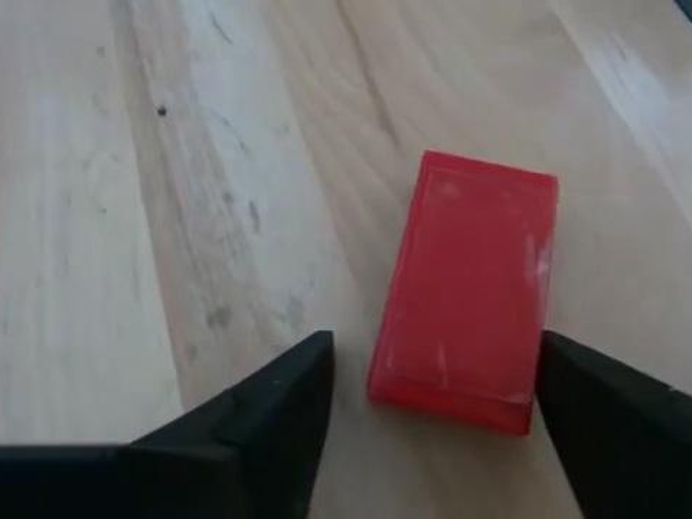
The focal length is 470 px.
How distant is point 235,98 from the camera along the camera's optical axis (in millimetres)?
141

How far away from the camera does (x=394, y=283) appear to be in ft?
0.328

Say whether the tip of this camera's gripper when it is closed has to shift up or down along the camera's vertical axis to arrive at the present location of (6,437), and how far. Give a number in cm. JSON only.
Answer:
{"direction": "down", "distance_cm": 1.9}

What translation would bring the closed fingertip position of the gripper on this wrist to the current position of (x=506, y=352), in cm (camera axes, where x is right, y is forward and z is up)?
(1.3, -1.7, 0.2)

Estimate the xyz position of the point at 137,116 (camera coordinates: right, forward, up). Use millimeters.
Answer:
(-59, 140, 41)

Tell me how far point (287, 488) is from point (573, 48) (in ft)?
0.489

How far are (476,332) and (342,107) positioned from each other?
0.079 m

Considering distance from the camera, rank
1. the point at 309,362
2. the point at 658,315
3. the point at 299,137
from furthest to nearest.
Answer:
the point at 299,137 > the point at 658,315 > the point at 309,362

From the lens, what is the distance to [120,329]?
11.6cm

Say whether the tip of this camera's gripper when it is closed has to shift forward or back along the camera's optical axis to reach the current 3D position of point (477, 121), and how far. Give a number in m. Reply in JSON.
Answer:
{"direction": "forward", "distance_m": 0.026}

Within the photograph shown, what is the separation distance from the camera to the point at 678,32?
144mm

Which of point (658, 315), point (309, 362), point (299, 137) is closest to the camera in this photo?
point (309, 362)

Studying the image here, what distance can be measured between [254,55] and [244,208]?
0.175 feet

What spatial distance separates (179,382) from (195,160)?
60mm

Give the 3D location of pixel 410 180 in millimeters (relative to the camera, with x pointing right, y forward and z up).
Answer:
(18, 127, 21)

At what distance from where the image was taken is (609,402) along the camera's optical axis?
0.071 m

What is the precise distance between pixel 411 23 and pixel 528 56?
0.127 feet

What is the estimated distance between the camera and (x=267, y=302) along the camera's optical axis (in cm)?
11.6

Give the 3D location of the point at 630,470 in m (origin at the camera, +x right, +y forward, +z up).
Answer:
(0.043, 0.066, -0.032)

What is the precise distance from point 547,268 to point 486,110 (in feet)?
0.194

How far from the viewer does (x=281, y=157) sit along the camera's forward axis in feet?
0.433

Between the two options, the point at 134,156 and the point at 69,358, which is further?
the point at 134,156

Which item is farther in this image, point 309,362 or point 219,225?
point 219,225

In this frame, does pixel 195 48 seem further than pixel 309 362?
Yes

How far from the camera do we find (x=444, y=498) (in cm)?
9.7

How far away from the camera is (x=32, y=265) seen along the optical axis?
0.404 ft

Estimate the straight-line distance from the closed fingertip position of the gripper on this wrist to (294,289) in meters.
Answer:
0.036
